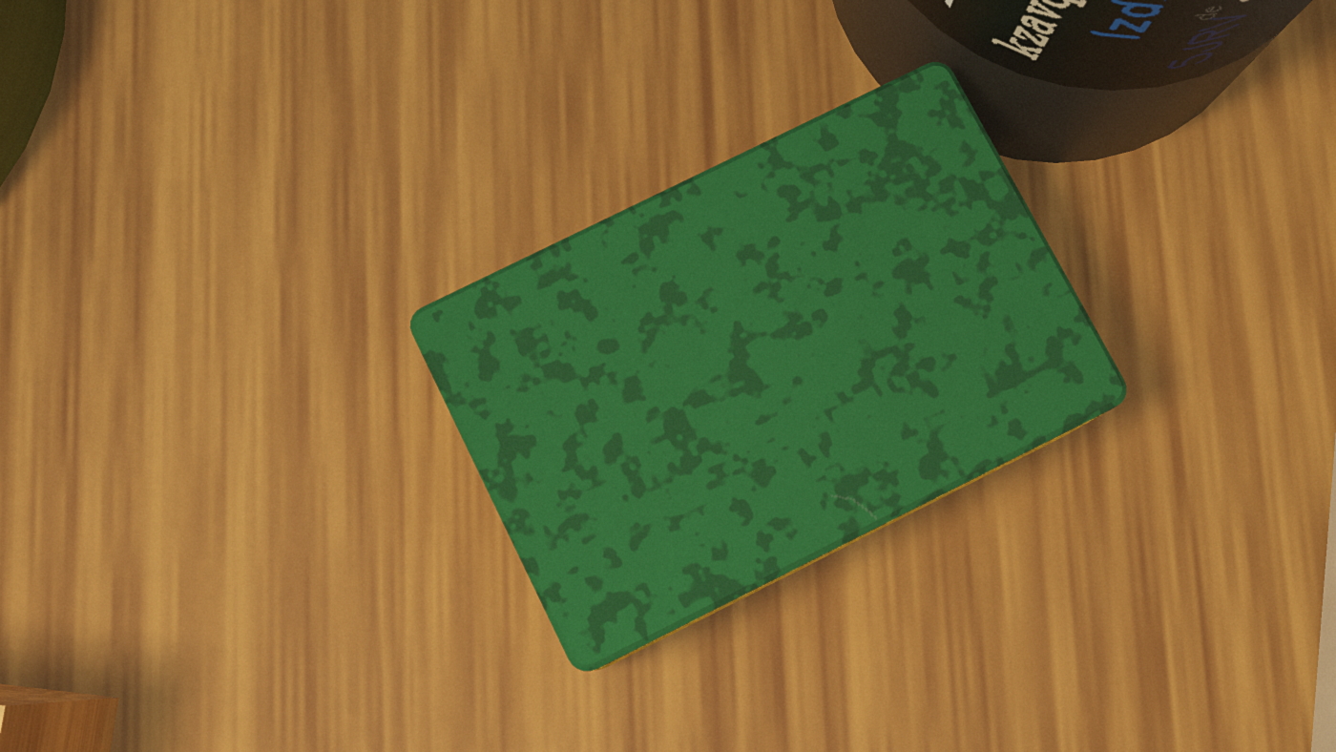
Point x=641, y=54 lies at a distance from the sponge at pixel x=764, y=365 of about 81 millimetres.
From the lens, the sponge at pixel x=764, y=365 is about 260 millimetres away.
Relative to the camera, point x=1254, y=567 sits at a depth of 293 millimetres.
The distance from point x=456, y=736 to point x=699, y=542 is 66 millimetres.
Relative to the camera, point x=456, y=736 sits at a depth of 288 millimetres.
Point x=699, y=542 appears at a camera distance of 255 millimetres.
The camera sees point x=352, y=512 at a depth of 295 millimetres.
